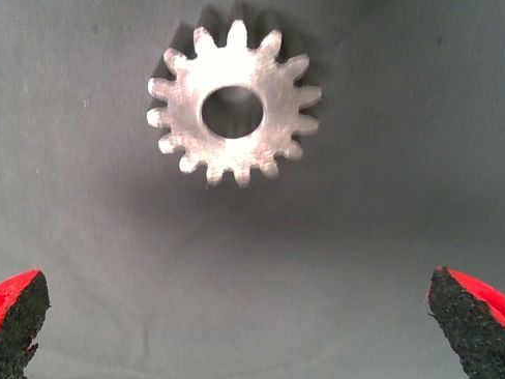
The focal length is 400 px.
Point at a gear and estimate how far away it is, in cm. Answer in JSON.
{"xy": [235, 64], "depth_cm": 9.0}
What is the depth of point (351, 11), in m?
0.104
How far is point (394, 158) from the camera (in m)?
0.128
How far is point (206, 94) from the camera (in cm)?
9.5
